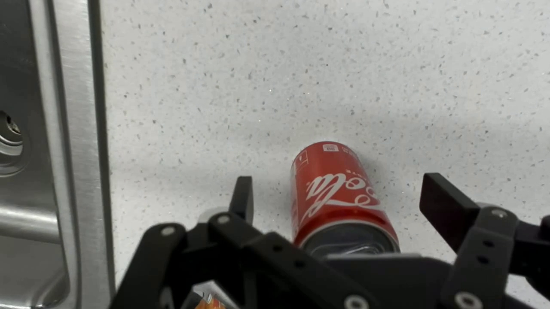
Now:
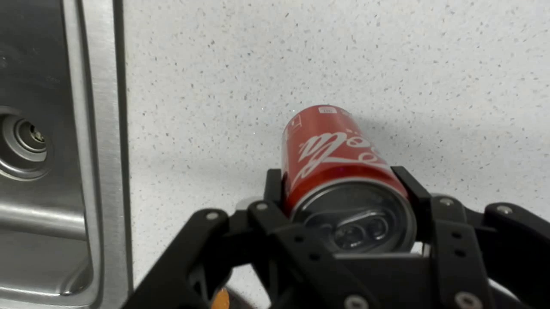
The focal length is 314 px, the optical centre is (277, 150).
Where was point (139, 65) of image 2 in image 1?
[119, 35]
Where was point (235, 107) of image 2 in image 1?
[236, 89]
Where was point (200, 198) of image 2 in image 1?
[194, 199]
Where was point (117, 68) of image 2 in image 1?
[91, 39]
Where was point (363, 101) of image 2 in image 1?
[392, 84]
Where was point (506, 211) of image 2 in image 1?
on the gripper
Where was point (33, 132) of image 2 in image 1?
[10, 123]
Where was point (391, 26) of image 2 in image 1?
out of view
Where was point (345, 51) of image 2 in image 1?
[373, 19]
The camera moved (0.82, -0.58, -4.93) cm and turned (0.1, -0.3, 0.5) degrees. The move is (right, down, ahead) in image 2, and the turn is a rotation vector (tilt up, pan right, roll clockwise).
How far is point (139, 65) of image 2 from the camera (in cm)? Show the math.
In image 1: (119, 35)
Lens distortion: small
Without the rotation = (119, 35) rotated by (-0.1, 0.3, -0.5) degrees = (120, 37)
Shift in y = 37 − 65 = -28 px
Pixels from centre = 37 − 150 = -113 px
Depth = (focal length × move down − pixels from centre × move ahead) ÷ shift = (314 × (-0.58) − (-113) × (-4.93)) ÷ (-28) = (-182.12 − 557.09) ÷ (-28) = -739.21 ÷ (-28) = 26.4 cm
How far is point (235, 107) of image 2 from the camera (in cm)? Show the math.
In image 1: (236, 89)
Lens distortion: small
Without the rotation = (236, 89) rotated by (-0.1, 0.3, -0.5) degrees = (237, 90)
Shift in y = 90 − 107 = -17 px
Pixels from centre = 90 − 150 = -60 px
Depth = (focal length × move down − pixels from centre × move ahead) ÷ shift = (314 × (-0.58) − (-60) × (-4.93)) ÷ (-17) = (-182.12 − 295.8) ÷ (-17) = -477.92 ÷ (-17) = 28.1 cm
